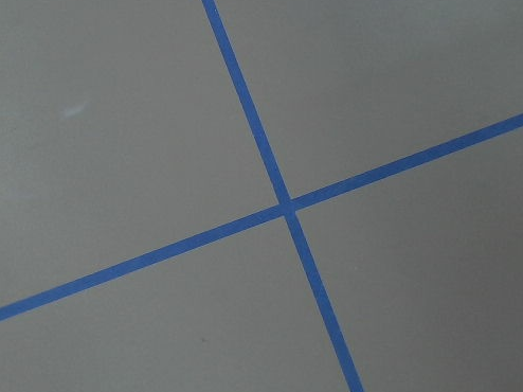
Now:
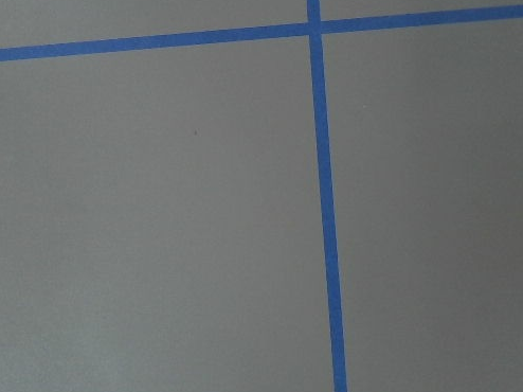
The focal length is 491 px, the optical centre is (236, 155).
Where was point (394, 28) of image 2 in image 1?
[358, 187]
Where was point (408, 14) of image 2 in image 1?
[367, 172]
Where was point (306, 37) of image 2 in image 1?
[282, 218]
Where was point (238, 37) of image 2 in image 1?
[219, 235]
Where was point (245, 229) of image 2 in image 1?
out of view
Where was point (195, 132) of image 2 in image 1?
[203, 339]
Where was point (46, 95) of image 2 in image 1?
[50, 342]
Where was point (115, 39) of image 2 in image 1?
[105, 269]
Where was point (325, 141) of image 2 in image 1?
[330, 312]
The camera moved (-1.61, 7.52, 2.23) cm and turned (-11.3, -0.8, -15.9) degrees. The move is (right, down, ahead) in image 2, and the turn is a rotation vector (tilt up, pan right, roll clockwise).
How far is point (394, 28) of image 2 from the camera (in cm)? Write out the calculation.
Same point in image 1: (358, 187)
Lens distortion: small
Corrected for the turn = (358, 187) rotated by (11.3, 0.8, 15.9) degrees = (365, 124)
Parallax in y = 124 − 28 = 96 px
Pixels from centre = 124 − 155 = -31 px
Depth = (focal length × move down − pixels from centre × move ahead) / parallax = (491 × 7.52 − (-31) × 2.23) / 96 = (3692.32 − (-69.13)) / 96 = 3761.45 / 96 = 39.2 cm
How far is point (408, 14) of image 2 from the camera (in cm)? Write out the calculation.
Same point in image 1: (367, 172)
Lens distortion: small
Corrected for the turn = (367, 172) rotated by (11.3, 0.8, 15.9) degrees = (379, 112)
Parallax in y = 112 − 14 = 98 px
Pixels from centre = 112 − 155 = -43 px
Depth = (focal length × move down − pixels from centre × move ahead) / parallax = (491 × 7.52 − (-43) × 2.23) / 98 = (3692.32 − (-95.89)) / 98 = 3788.21 / 98 = 38.7 cm
